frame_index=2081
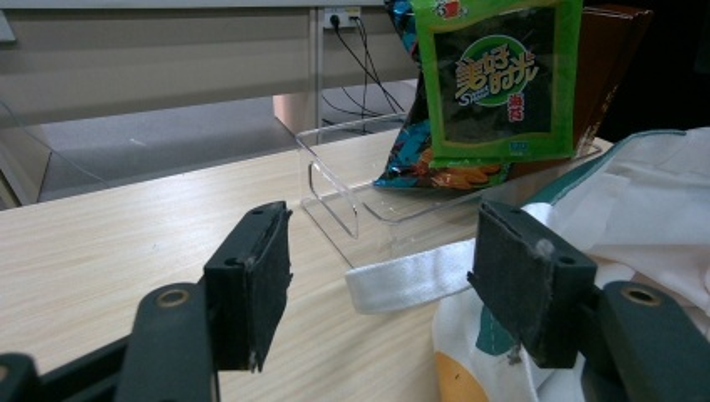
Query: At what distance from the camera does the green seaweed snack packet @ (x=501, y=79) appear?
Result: about 28.6 cm
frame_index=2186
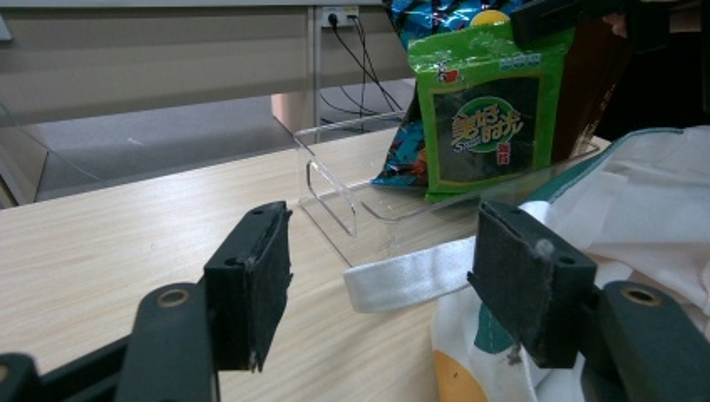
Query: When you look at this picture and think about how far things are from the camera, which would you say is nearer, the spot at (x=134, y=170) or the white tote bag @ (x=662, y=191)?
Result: the white tote bag @ (x=662, y=191)
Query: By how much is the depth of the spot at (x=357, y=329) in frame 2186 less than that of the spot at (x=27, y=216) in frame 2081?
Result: 8.0 cm
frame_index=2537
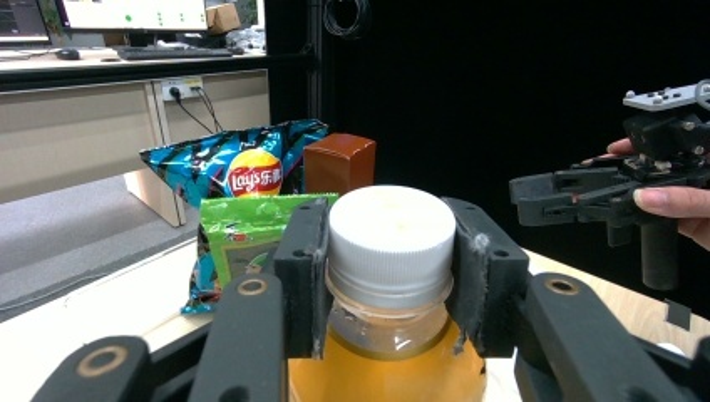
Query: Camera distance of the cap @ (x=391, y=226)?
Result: about 8.8 cm
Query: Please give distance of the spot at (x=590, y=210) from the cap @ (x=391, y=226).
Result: about 25.6 cm
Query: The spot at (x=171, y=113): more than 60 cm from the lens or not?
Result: yes
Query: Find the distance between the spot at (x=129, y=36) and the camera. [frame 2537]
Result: about 162.9 cm
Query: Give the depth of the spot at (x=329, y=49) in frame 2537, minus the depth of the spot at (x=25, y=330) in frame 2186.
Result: 110.7 cm
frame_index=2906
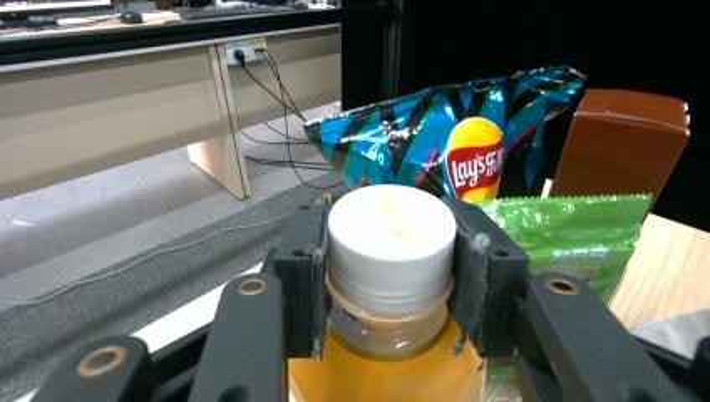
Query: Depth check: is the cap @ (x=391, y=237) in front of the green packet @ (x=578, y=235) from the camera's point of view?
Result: yes
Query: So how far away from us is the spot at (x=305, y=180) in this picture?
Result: about 183.9 cm
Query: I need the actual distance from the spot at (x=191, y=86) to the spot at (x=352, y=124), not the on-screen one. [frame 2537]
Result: about 69.7 cm
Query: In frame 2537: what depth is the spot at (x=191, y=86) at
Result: about 151.5 cm
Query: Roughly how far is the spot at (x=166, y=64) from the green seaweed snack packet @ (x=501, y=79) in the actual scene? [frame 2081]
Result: about 136.6 cm
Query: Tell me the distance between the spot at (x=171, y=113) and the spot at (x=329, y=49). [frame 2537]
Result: about 71.2 cm
